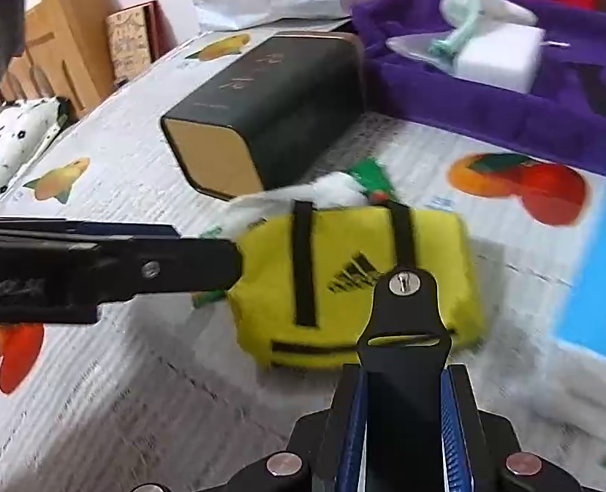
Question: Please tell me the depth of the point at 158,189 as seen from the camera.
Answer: about 321 mm

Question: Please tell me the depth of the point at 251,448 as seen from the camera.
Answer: about 172 mm

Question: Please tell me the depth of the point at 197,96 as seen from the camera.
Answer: about 267 mm

